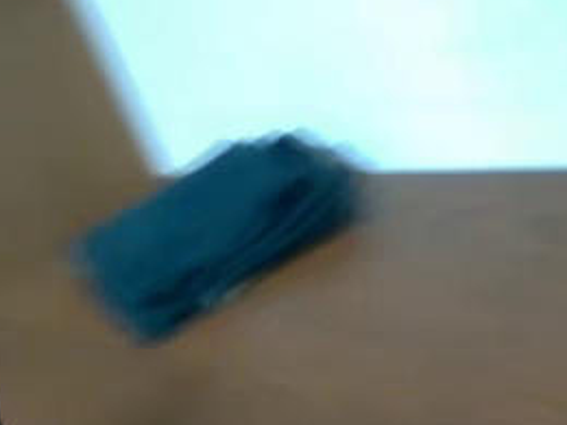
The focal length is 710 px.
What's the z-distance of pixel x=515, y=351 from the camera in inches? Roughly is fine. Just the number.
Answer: 19
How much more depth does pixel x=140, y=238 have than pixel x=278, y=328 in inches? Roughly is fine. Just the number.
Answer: 7
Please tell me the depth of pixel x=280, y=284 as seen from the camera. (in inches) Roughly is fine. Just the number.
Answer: 28
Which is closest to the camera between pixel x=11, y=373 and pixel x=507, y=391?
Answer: pixel x=507, y=391
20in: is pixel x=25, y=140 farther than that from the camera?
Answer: yes
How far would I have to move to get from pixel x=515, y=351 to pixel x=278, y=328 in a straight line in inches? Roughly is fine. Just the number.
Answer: 9
